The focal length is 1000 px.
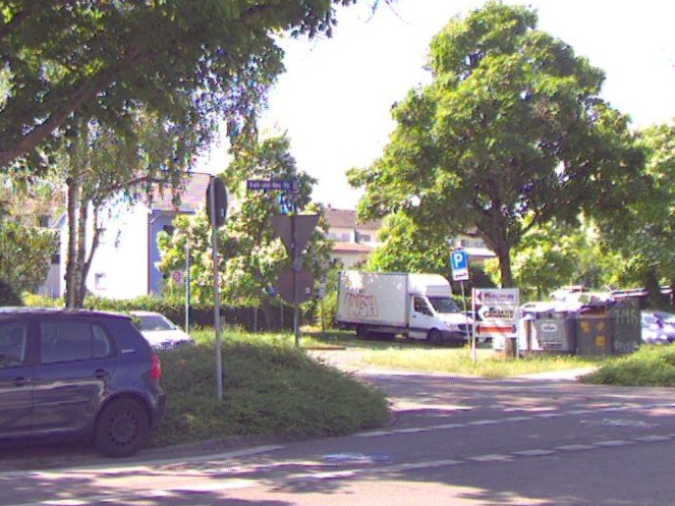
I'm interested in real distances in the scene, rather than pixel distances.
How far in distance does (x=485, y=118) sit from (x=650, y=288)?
149ft

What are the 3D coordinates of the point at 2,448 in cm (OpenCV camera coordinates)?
(-339, 193, 977)

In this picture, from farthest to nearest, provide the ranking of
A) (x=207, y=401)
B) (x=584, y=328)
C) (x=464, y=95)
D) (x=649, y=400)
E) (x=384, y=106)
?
(x=584, y=328) > (x=384, y=106) > (x=464, y=95) > (x=649, y=400) > (x=207, y=401)

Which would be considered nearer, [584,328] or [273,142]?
[584,328]

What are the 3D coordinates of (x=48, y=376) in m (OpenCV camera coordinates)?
(-2.89, 1.20, 9.77)

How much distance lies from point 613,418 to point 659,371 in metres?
9.84

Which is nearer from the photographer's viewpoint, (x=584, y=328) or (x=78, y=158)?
(x=78, y=158)

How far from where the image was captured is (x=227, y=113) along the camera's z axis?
880 inches

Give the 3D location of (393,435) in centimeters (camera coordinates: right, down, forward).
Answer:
(59, 200, 1188)

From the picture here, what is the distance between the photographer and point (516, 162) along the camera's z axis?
3134 cm

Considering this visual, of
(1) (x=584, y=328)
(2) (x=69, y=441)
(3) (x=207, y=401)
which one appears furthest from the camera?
(1) (x=584, y=328)

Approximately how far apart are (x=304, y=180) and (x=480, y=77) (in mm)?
19025

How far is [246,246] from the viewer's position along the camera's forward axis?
143ft

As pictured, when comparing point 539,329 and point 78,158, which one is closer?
point 78,158

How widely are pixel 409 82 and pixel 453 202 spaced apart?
346 centimetres

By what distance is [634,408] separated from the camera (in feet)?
49.9

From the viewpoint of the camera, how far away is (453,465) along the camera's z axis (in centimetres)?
932

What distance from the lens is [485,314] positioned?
28428mm

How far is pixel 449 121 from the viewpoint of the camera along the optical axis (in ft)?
92.0

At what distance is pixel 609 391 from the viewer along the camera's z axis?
58.9 feet

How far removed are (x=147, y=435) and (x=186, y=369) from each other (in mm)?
2654

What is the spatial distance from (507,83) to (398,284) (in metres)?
20.5

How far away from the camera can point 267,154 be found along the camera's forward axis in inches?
1814
